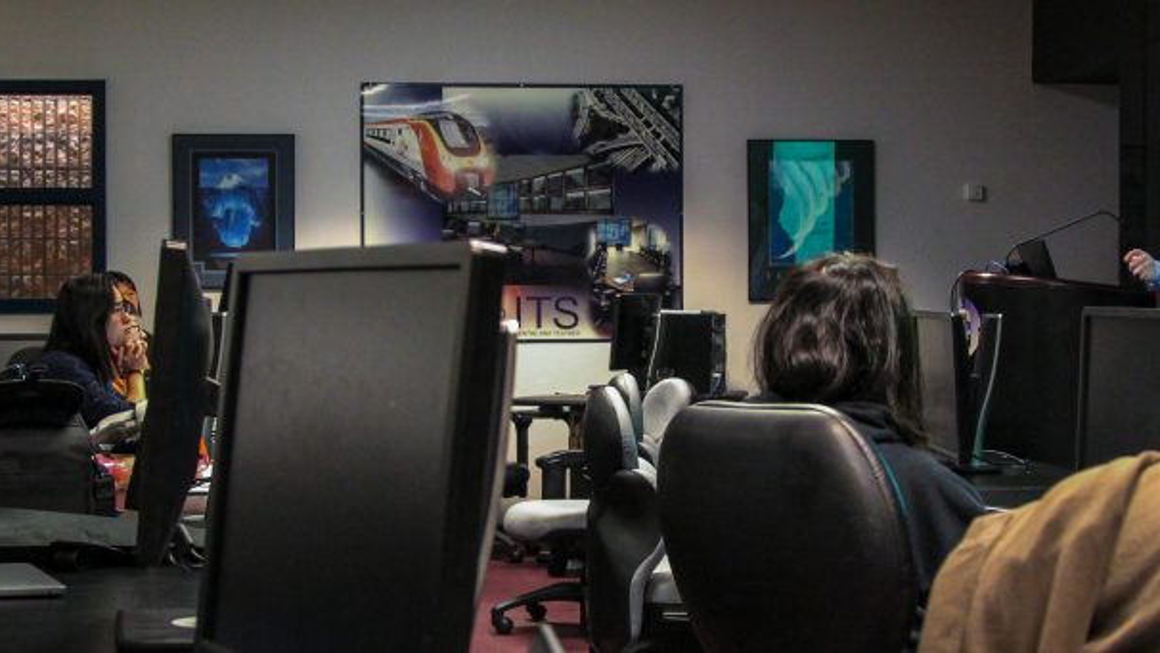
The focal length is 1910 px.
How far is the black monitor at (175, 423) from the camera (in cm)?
216.2
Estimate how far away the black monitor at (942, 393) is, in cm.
423.8
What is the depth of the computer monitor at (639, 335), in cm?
735.9
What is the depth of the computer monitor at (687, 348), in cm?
670.7
